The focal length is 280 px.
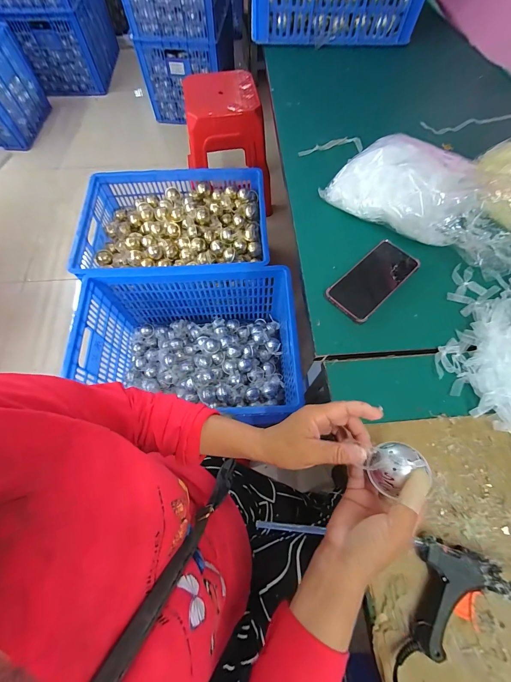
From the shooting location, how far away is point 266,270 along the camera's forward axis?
94.6 cm

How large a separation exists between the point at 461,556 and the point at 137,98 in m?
2.881

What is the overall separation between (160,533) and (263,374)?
859 millimetres

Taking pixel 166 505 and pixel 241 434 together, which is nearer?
pixel 166 505

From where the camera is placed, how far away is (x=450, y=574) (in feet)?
1.024

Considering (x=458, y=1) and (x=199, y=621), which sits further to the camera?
(x=458, y=1)

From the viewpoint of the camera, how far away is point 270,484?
22.26 inches

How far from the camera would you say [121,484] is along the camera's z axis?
22.0cm

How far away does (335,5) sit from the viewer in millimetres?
807

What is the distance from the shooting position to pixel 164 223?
1118 millimetres

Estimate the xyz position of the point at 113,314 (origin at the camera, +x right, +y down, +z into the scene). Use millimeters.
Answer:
(-535, -101, 1074)

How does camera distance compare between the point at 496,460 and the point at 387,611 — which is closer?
the point at 387,611

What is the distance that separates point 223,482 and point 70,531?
11.63 inches

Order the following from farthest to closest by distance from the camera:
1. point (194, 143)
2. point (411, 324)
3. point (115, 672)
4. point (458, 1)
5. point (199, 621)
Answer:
point (194, 143) → point (458, 1) → point (411, 324) → point (199, 621) → point (115, 672)

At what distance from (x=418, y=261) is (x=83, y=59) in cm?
272.2

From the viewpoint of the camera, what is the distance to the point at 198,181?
1.166 m

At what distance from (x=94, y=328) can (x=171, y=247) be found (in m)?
0.392

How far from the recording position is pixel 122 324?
3.743 ft

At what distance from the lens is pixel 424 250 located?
517 millimetres

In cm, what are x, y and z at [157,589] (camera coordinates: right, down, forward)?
(-7.7, 19.7, 22.6)

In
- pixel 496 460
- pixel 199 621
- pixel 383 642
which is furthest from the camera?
pixel 496 460

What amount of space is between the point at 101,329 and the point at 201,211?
581mm

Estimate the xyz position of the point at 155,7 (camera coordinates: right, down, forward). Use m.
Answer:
(-0.534, -1.783, 1.524)
